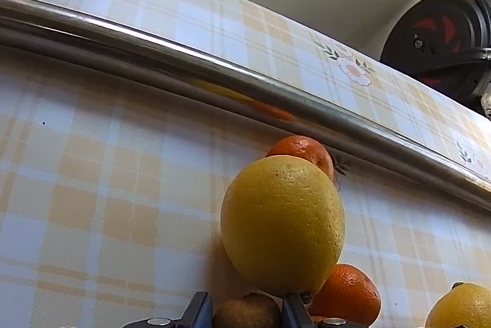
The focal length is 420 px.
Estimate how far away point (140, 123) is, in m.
0.212
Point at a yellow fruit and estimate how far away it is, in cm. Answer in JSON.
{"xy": [281, 210], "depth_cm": 16.4}
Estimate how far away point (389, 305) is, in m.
0.238
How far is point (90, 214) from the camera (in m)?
0.173
